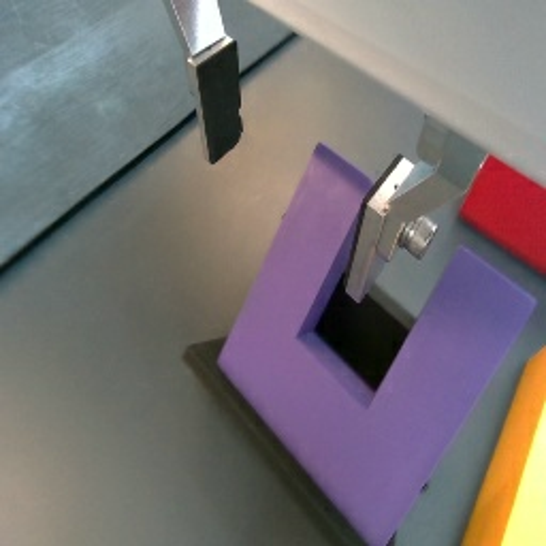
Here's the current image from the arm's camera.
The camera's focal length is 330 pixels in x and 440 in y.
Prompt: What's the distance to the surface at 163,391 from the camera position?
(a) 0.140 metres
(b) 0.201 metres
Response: (b)

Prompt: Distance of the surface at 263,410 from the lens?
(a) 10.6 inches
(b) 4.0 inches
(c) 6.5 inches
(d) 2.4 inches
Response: (c)

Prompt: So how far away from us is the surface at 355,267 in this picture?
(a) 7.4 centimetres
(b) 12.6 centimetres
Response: (b)

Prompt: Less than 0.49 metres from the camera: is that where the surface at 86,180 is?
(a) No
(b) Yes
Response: (b)

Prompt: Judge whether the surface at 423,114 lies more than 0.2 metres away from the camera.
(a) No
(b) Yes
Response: (b)

